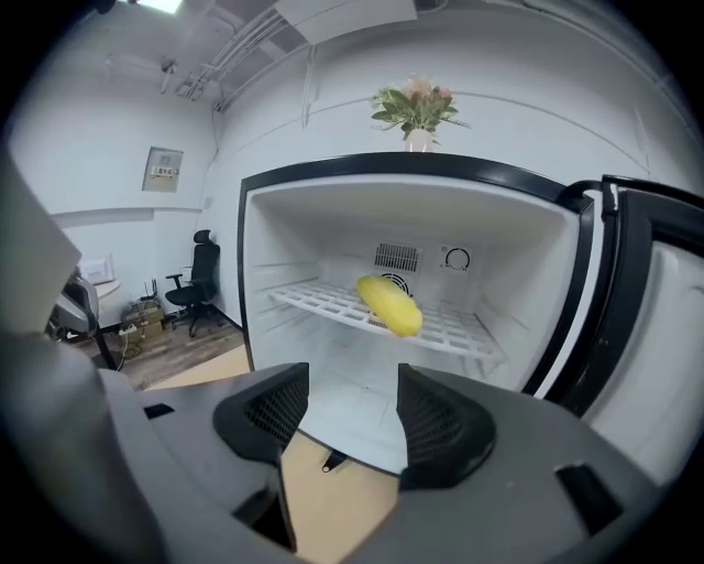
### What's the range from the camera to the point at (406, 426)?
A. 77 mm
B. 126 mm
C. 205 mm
A.

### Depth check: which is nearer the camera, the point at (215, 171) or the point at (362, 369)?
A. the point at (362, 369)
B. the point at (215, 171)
A.

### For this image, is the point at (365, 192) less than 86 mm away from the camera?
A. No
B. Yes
A.

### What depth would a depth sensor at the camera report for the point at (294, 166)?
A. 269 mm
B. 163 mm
B.

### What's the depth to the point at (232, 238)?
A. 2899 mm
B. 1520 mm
B.

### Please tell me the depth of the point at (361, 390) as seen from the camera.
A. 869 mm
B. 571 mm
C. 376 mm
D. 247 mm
C.

